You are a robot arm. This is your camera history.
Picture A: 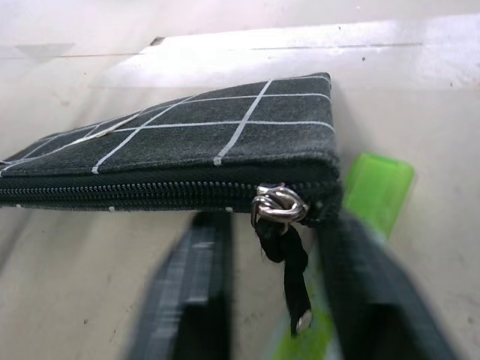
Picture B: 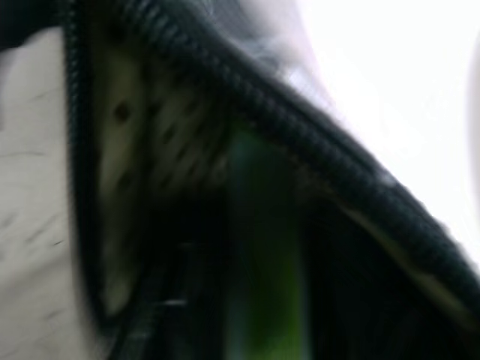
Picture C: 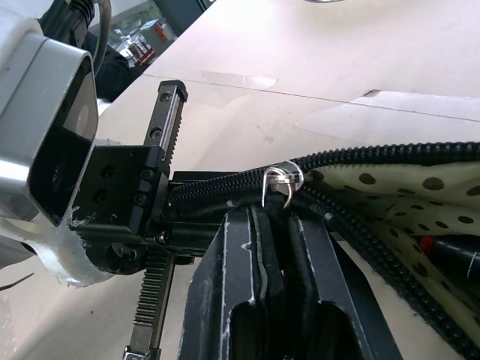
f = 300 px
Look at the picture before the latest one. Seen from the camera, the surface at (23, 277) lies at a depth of 4 inches.
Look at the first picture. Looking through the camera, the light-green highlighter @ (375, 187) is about 5 inches away.
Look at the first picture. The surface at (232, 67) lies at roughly 7 inches from the camera.
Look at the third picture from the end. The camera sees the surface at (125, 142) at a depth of 4 inches.
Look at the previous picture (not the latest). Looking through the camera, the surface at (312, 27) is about 6 inches away.
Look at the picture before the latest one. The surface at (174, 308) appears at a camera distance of 2 inches.
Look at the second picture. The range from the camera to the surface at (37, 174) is 4 inches.
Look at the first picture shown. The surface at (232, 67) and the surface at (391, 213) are 5 inches apart.
